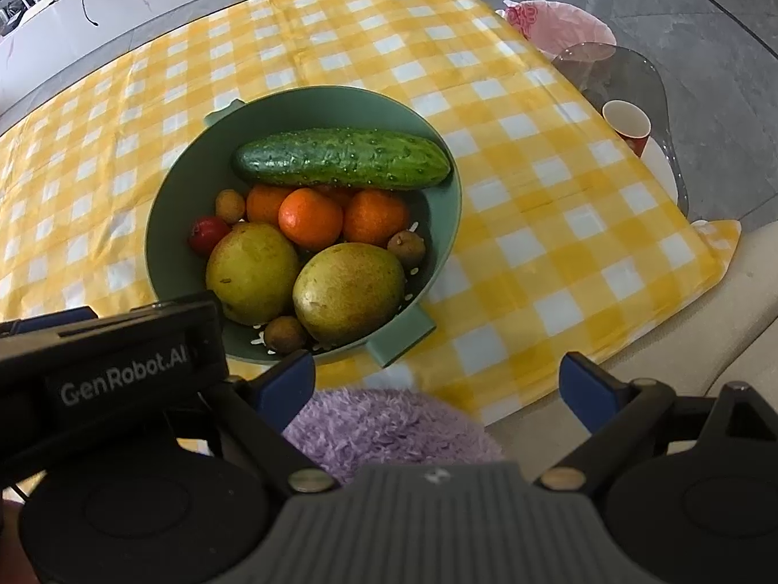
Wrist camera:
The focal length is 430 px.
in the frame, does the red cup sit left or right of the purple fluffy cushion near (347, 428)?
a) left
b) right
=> b)
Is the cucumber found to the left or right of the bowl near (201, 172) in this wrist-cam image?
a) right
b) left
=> a)
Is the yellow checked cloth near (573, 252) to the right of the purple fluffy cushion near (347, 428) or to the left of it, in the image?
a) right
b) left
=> a)
